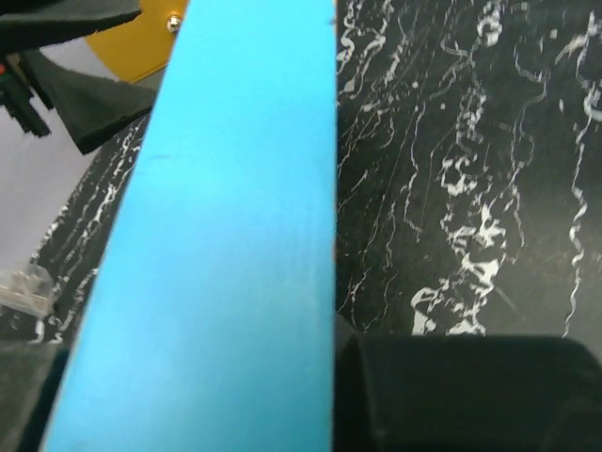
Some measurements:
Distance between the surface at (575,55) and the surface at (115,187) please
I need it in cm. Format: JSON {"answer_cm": 58.4}
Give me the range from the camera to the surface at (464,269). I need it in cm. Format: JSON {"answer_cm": 33.4}
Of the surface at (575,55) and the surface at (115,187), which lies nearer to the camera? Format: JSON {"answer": "surface at (575,55)"}
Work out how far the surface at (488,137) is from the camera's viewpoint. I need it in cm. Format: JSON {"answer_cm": 38.9}
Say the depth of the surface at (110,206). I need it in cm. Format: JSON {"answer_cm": 57.9}
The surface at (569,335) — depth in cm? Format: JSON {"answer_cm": 28.4}
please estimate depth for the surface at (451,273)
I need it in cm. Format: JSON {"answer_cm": 33.6}
